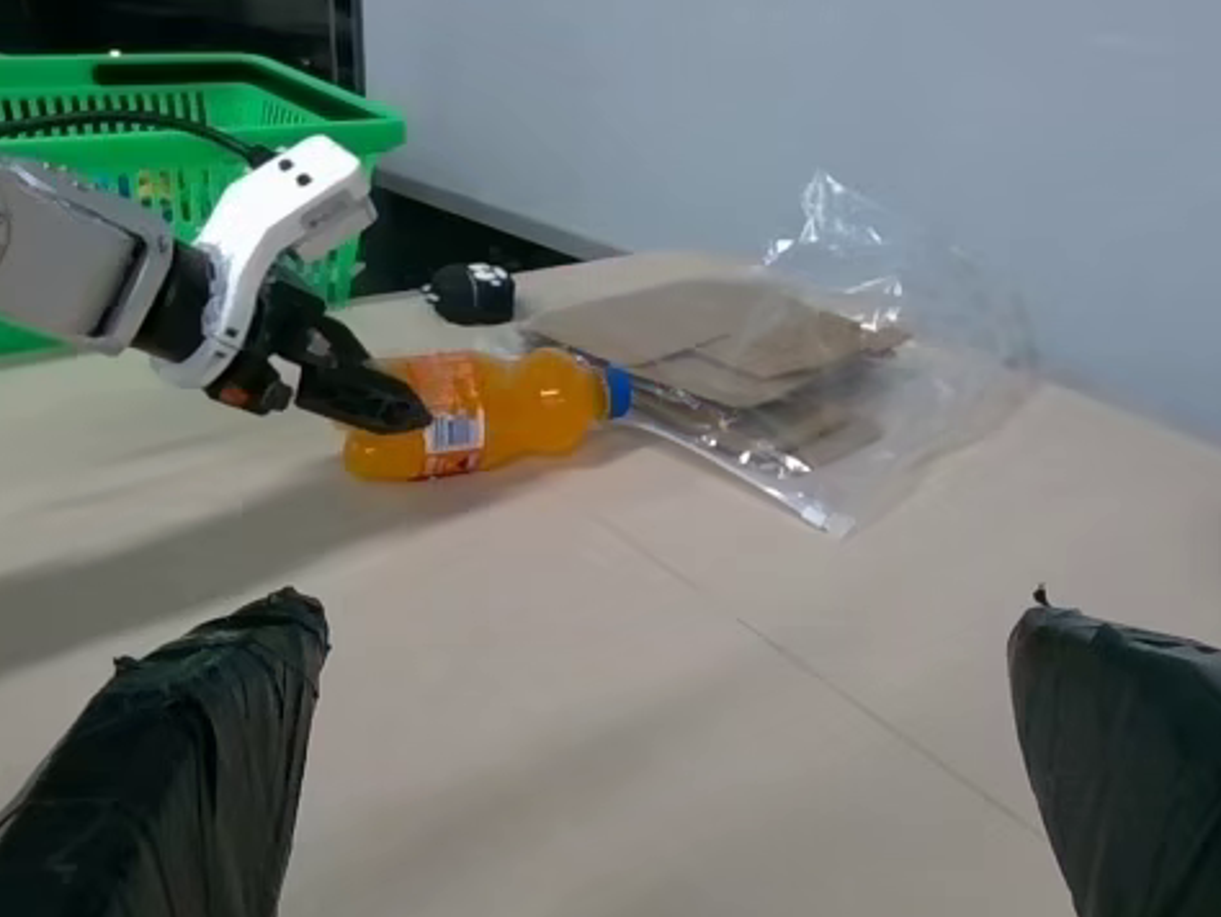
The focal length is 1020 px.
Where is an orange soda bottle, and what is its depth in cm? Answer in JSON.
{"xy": [534, 405], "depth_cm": 50.5}
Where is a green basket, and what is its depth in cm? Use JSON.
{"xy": [258, 101], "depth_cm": 77.7}
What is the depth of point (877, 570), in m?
0.450
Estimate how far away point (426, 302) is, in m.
0.734
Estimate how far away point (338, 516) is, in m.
0.470
